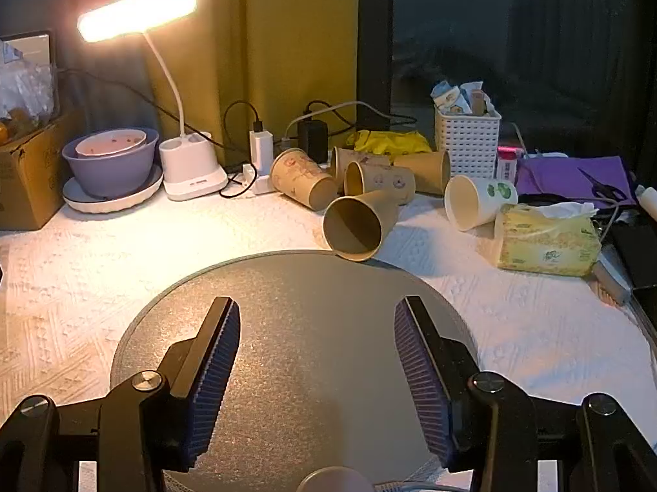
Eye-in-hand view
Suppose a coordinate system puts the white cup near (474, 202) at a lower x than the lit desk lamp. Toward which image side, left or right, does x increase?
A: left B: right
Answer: A
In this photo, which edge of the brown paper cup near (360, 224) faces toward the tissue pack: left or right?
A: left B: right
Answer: B
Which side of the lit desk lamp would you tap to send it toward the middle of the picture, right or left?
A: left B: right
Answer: A
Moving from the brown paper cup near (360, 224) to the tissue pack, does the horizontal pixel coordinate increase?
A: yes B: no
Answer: A
